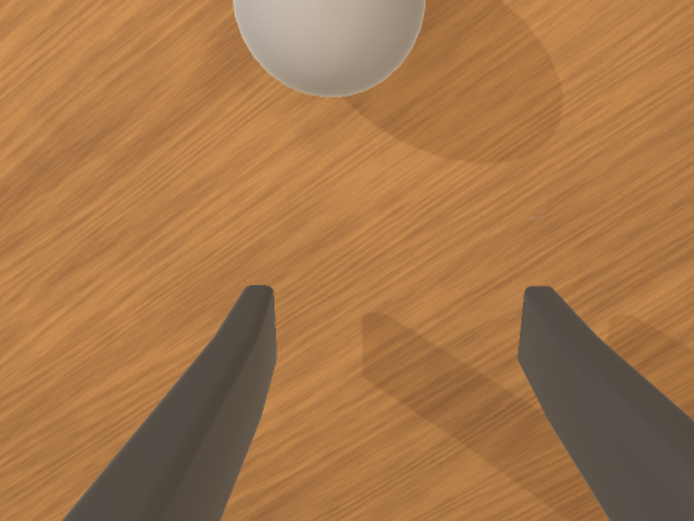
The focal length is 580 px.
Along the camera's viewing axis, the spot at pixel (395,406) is 19.5 cm out.
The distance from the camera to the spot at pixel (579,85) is 15.5 cm.
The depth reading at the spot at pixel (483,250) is 17.4 cm.
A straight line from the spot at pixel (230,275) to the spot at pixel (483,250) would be 7.7 cm long.
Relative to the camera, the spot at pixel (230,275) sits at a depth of 17.6 cm.
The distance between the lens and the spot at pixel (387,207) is 16.8 cm.
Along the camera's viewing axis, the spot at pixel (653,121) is 15.9 cm out.
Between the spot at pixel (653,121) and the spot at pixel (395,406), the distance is 11.8 cm.
